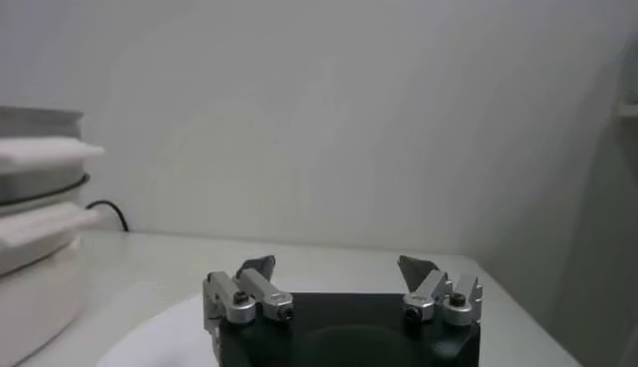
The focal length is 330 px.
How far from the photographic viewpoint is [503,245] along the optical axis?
0.59 meters

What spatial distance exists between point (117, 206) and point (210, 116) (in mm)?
252

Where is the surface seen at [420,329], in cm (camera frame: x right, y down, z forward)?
(4.1, 6.1, 13.8)

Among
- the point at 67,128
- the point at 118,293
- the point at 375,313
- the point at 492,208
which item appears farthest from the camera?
the point at 492,208

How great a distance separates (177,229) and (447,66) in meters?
0.55

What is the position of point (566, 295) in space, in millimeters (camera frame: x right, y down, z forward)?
(460, 208, 609)

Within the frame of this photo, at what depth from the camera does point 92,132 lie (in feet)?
1.90

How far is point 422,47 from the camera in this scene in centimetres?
51.9

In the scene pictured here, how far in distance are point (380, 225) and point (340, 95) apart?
241 millimetres

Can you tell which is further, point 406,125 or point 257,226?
point 257,226

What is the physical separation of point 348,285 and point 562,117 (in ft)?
1.47

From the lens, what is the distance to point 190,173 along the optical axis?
1.912 feet

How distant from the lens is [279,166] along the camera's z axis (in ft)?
1.88

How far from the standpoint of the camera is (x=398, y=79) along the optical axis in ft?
1.74

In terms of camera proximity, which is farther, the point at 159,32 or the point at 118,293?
the point at 159,32

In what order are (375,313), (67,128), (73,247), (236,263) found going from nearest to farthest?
(375,313) < (67,128) < (73,247) < (236,263)

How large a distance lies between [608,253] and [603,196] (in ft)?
0.36

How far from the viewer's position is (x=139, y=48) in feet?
1.79

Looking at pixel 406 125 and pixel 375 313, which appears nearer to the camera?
pixel 375 313

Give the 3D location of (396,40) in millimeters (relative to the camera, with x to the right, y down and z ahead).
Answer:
(117, -230, 518)

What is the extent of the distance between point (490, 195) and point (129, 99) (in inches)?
25.82

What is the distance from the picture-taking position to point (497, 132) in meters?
0.55

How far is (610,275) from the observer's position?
595 millimetres
